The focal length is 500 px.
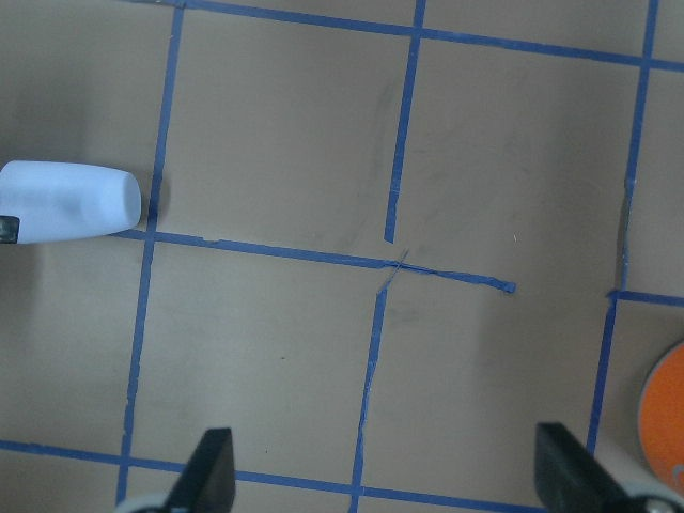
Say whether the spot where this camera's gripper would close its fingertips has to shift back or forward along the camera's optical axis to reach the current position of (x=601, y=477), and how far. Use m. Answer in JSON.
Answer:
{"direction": "back", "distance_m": 0.047}

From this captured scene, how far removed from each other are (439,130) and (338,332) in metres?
0.232

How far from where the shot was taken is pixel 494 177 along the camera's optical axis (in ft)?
1.661

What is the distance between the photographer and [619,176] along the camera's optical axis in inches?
19.90

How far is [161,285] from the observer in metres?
0.514

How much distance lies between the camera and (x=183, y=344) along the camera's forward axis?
0.516 meters

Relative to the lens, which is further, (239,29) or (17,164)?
(239,29)

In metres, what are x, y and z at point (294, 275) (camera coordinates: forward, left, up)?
(0.512, 0.050, -0.017)

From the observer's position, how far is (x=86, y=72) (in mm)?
505

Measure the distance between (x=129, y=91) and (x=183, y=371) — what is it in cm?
29.3

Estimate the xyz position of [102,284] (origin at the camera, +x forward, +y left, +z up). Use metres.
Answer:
(0.515, 0.251, -0.028)

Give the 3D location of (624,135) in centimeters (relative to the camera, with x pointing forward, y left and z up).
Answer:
(50.4, -28.6, 12.5)

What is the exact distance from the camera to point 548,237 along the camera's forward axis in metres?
0.509

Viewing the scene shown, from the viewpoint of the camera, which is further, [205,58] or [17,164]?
[205,58]

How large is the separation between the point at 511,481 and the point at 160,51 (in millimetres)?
574

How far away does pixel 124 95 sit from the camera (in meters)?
0.506

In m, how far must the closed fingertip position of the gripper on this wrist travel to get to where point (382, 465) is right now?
0.395

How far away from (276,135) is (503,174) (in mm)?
236

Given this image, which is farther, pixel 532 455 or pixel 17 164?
pixel 532 455

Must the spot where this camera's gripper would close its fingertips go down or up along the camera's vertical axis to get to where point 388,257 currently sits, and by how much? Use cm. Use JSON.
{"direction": "up", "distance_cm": 5.9}

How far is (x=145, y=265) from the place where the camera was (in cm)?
51.3

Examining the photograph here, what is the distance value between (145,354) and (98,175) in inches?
7.39

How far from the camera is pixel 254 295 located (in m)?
0.514

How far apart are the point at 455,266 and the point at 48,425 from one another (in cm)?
45.9

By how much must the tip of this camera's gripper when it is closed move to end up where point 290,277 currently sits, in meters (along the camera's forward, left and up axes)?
(0.352, 0.067, 0.038)
